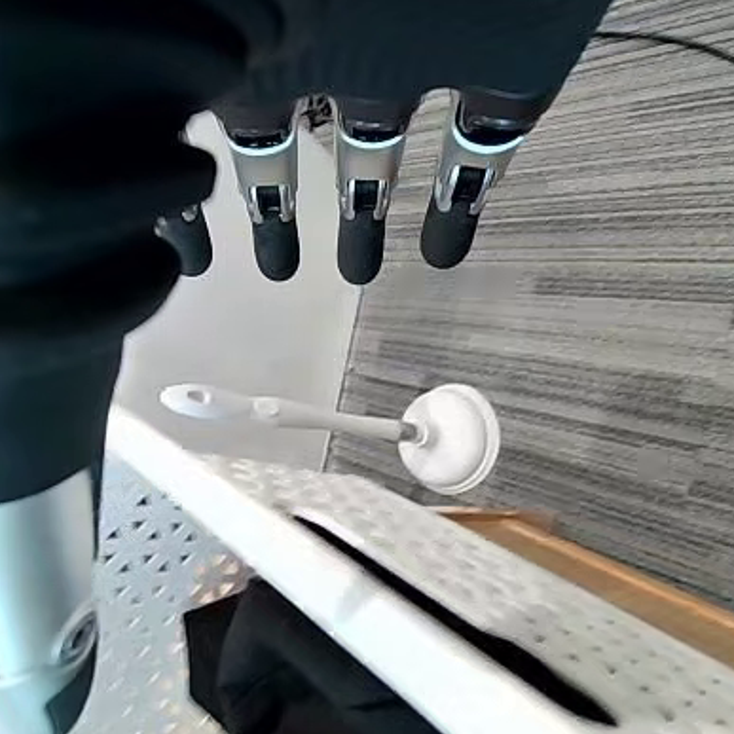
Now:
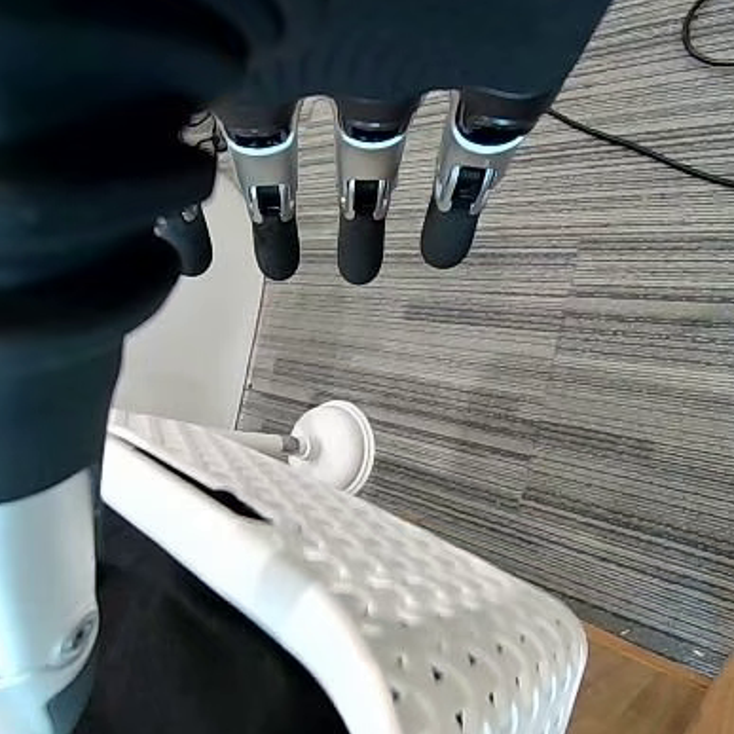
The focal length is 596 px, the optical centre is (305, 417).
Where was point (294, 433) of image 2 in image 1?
[407, 418]
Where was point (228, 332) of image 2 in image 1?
[331, 314]
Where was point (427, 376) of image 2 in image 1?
[563, 356]
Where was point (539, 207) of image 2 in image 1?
[705, 161]
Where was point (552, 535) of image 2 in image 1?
[728, 537]
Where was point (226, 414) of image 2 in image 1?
[326, 399]
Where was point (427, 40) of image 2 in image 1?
on the gripper
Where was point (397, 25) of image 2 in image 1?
on the gripper
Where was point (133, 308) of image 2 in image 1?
on the gripper
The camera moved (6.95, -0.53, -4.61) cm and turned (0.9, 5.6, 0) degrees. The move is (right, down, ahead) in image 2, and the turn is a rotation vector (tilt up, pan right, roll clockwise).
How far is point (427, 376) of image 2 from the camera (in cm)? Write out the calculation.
Match in image 1: (563, 356)
Lens distortion: small
Without the rotation = (563, 356) rotated by (-0.9, -5.6, 0) degrees = (496, 367)
Shift in x = 496 - 427 = 69 px
Pixels from centre = 496 - 305 = 191 px
Depth = (focal length * move right - pixels from centre * move ahead) / shift = (596 * 6.95 - 191 * (-4.61)) / 69 = (4142.2 - (-880.51)) / 69 = 5022.71 / 69 = 72.8 cm
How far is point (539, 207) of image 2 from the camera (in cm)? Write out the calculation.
Match in image 1: (705, 161)
Lens distortion: small
Without the rotation = (705, 161) rotated by (-0.9, -5.6, 0) degrees = (623, 186)
Shift in x = 623 - 539 = 84 px
Pixels from centre = 623 - 305 = 318 px
Depth = (focal length * move right - pixels from centre * move ahead) / shift = (596 * 6.95 - 318 * (-4.61)) / 84 = (4142.2 - (-1465.98)) / 84 = 5608.18 / 84 = 66.8 cm
